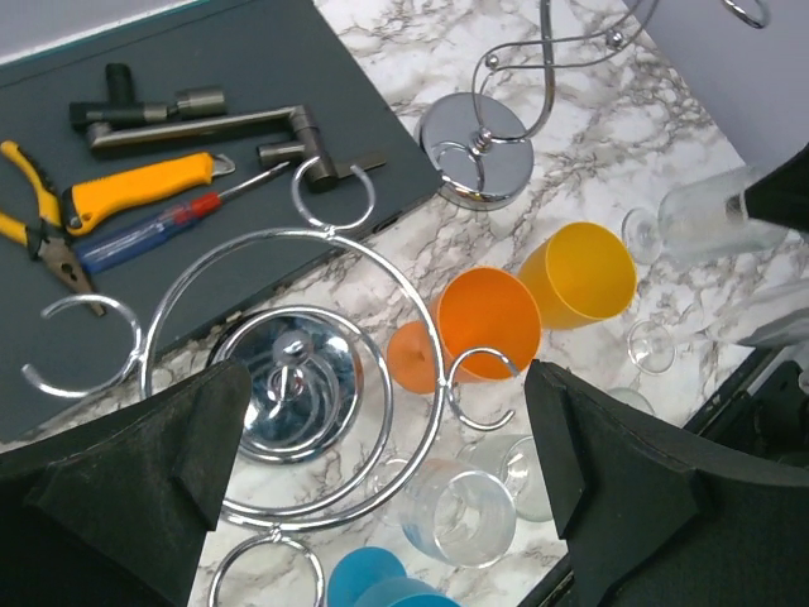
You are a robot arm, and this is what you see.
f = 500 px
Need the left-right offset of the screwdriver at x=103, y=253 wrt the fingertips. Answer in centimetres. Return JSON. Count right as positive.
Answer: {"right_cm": -24.1}
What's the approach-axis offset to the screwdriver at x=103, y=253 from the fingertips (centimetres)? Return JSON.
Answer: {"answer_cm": 21.0}
